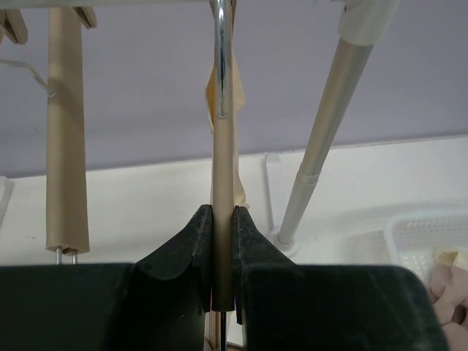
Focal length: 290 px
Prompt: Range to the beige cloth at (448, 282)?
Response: That's 447 mm.

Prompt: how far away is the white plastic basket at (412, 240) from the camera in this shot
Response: That's 485 mm.

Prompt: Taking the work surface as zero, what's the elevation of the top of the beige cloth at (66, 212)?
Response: Its top is 403 mm up.

